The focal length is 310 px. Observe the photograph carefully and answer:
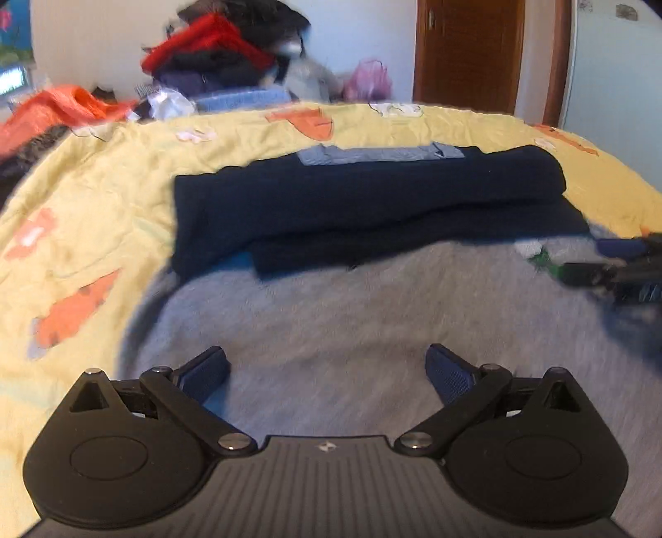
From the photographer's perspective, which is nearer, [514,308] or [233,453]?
[233,453]

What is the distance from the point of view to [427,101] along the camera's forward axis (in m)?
1.904

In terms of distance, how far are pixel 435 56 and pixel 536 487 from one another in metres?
2.396

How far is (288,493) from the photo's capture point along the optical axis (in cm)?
4.5

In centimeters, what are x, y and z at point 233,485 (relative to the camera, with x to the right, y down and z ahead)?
(-1.7, 3.8, 4.5)

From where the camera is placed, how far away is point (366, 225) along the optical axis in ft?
0.678

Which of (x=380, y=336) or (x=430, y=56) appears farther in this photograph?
(x=430, y=56)

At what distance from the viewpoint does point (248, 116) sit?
0.444m

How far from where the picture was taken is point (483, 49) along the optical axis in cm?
160.2

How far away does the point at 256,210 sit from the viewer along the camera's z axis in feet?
0.703

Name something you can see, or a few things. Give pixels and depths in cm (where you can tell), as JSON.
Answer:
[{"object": "brown door", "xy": [468, 54], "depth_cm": 164.1}, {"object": "folded navy garment", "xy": [364, 199], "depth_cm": 22.5}, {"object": "pink bag", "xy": [368, 81], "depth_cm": 159.2}, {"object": "grey garment", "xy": [372, 315], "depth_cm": 15.8}, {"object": "orange cloth", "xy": [62, 108]}, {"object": "yellow bedsheet", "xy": [104, 199], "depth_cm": 27.5}]

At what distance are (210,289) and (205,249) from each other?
1.30 inches

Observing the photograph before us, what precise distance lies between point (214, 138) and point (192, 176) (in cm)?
12.1

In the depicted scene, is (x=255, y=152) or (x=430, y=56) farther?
(x=430, y=56)

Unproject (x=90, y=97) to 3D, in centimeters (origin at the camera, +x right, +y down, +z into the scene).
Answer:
(-62.5, -47.2, 53.5)

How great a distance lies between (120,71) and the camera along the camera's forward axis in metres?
1.573

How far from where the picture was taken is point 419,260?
0.622ft

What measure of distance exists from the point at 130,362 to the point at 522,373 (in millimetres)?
201
